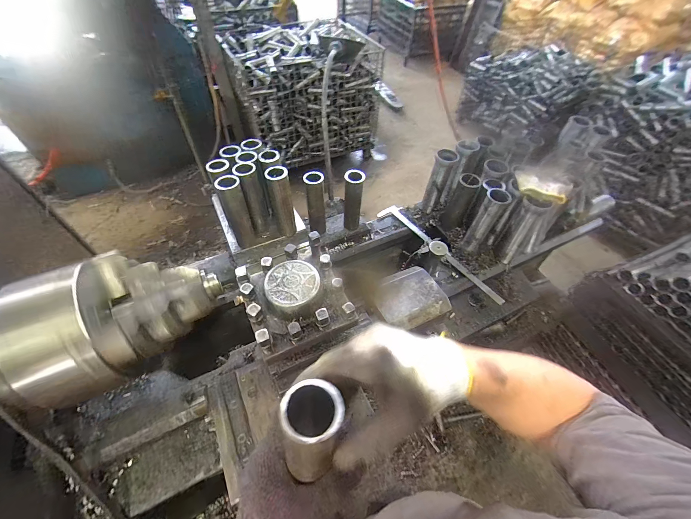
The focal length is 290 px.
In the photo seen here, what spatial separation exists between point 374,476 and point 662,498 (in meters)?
1.20

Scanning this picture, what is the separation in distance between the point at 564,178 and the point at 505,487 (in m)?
1.19

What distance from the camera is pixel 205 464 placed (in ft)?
1.85

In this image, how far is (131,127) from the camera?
2071mm

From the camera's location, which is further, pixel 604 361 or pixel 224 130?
pixel 224 130

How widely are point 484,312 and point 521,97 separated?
2.01 meters

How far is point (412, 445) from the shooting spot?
1236mm

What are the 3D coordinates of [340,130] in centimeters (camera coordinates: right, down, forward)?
(-3.9, -93.1, 213.0)

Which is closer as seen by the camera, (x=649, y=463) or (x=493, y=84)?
(x=649, y=463)

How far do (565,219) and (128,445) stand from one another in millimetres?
1103

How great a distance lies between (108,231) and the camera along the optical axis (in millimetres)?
1915

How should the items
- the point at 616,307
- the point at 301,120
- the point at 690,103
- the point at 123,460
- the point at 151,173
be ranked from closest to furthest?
the point at 123,460, the point at 616,307, the point at 690,103, the point at 301,120, the point at 151,173

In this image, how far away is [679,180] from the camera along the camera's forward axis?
1.54 meters

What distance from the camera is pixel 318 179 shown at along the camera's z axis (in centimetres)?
68.2

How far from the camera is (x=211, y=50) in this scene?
179.2 centimetres

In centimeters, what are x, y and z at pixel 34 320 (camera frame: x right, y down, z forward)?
(-42.3, 8.3, 40.1)

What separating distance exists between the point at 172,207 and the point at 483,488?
7.617ft

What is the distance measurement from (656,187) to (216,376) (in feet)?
7.66

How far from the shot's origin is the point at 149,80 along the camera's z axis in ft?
6.48

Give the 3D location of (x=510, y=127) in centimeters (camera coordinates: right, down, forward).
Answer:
(124.7, -99.3, 222.5)

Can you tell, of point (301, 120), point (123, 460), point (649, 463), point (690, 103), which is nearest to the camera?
point (649, 463)

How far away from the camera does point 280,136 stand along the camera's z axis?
6.583 ft

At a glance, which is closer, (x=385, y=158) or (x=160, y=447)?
(x=160, y=447)
